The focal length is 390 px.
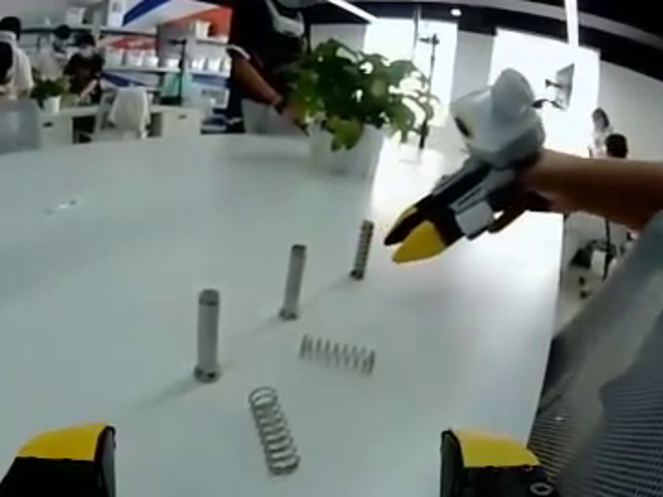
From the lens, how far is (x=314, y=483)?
0.166 m

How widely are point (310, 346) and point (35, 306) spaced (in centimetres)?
22.4

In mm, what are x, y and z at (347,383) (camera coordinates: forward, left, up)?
(244, -11, -88)

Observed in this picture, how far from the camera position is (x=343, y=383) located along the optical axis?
24.3 cm

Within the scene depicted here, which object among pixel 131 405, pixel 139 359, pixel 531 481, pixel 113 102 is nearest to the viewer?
pixel 531 481

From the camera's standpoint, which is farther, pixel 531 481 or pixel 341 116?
pixel 341 116

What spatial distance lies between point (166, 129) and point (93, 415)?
3250mm

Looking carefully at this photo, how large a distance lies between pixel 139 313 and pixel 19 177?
1.949ft

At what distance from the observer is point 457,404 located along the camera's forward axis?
9.34 inches

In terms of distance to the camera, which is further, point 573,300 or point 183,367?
point 573,300

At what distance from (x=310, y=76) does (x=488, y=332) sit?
74.0cm

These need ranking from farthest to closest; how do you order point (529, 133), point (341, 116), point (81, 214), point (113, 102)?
point (113, 102)
point (341, 116)
point (81, 214)
point (529, 133)

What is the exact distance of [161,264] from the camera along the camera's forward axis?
0.356 metres

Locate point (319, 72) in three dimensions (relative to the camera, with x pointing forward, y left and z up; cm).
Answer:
(84.7, 2.1, 41.1)

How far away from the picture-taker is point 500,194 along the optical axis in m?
0.315

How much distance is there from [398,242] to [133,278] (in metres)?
0.253

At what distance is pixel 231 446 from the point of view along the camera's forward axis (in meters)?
0.179

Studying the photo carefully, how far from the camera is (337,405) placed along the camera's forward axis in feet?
0.732

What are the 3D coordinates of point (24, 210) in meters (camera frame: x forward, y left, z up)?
(0.424, 0.429, 0.055)

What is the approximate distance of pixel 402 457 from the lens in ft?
0.622

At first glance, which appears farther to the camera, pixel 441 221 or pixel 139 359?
pixel 441 221

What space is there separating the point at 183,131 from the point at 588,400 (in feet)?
11.222

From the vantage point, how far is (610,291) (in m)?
0.295
